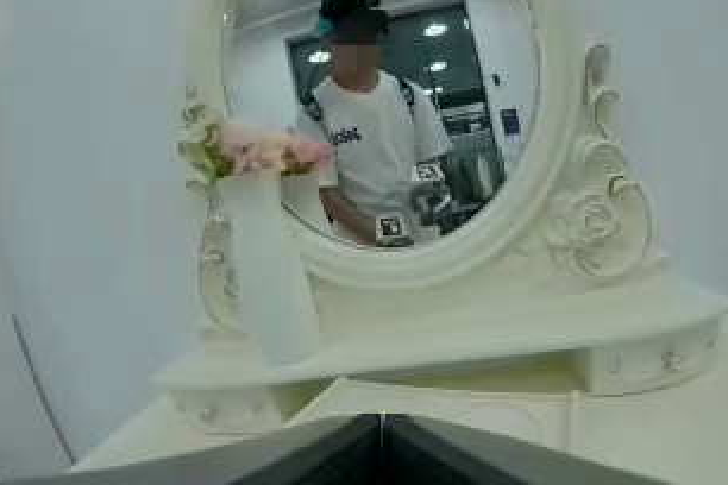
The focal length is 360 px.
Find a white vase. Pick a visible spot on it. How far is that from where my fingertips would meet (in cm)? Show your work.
Where the fingertips would meet: at (369, 415), depth ≈ 10.7 cm
White vase: at (277, 305), depth ≈ 41.7 cm
Ahead = object depth - fingertip depth = 41.7 - 10.7 = 31.0 cm
Right of the fingertips ≈ -13.1 cm
Down from the fingertips ≈ 1.7 cm
Total distance = √(ahead² + right² + down²) = √(31.0² + (-13.1)² + 1.7²) = 33.7 cm
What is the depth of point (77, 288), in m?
0.566
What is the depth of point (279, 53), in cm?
48.8
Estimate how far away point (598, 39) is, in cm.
38.9
